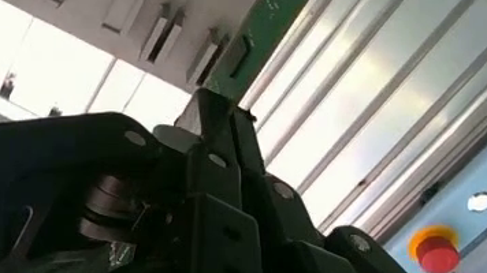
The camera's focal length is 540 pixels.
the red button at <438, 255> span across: 0.027 m
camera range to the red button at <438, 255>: 0.402 m
